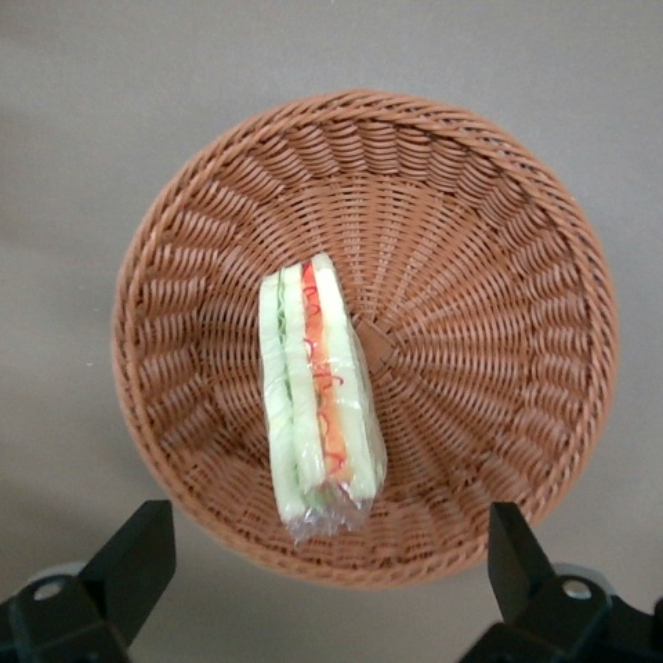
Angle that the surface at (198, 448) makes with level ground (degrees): 58
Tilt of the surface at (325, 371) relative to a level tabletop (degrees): 39
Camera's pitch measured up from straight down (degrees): 10
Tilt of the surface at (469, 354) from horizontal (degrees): 1
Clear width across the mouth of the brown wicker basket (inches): 11
